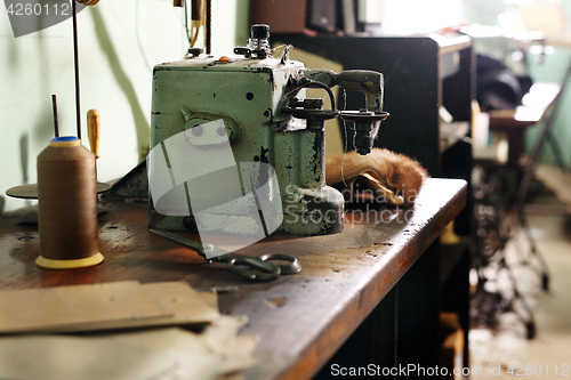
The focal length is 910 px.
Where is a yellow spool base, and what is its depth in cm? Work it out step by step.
Position in the image: (69, 263)
Edges: (35, 264), (102, 260)
Apparent span = √((102 − 35)² + (264 − 260)²) = 67 px
Physical span ≈ 8.6 cm
Depth = focal length × physical span ÷ apparent span = 910 × 8.6 ÷ 67 = 116.8 cm
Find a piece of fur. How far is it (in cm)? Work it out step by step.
Position in the image: (378, 174)
Edges: (326, 163), (421, 183)
Apparent span = √((421 − 326)² + (183 − 163)²) = 97 px
Physical span ≈ 16.4 cm
Depth = focal length × physical span ÷ apparent span = 910 × 16.4 ÷ 97 = 153.9 cm
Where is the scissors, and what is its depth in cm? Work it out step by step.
Position in the image: (241, 259)
Edges: (150, 229), (298, 272)
Apparent span = √((298 − 150)² + (272 − 229)²) = 154 px
Physical span ≈ 19.8 cm
Depth = focal length × physical span ÷ apparent span = 910 × 19.8 ÷ 154 = 117.0 cm
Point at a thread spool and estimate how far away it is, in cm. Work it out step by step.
Position in the image: (67, 205)
Edges: (64, 137), (70, 268)
Apparent span = √((70 − 64)² + (268 − 137)²) = 131 px
Physical span ≈ 16.7 cm
Depth = focal length × physical span ÷ apparent span = 910 × 16.7 ÷ 131 = 116.0 cm
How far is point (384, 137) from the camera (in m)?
2.042
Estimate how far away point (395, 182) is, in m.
1.528
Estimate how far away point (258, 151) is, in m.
1.328
